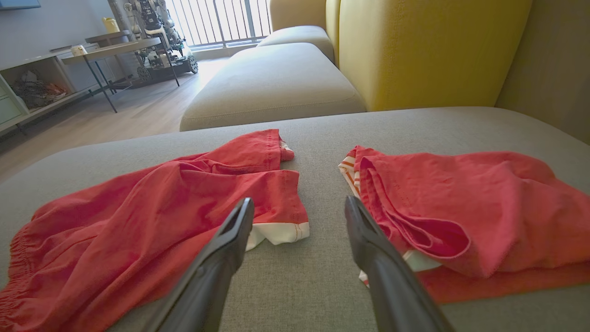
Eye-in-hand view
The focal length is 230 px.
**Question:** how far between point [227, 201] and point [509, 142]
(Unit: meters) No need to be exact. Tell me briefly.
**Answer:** Looks like 0.4 m.

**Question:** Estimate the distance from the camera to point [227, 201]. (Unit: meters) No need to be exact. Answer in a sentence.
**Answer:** I'd say 0.2 m.

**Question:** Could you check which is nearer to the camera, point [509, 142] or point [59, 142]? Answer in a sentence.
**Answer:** The closer one is point [509, 142].

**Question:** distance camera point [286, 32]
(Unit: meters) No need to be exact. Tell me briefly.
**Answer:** Roughly 2.1 m from the viewpoint.

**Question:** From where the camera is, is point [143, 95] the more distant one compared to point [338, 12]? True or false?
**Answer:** true

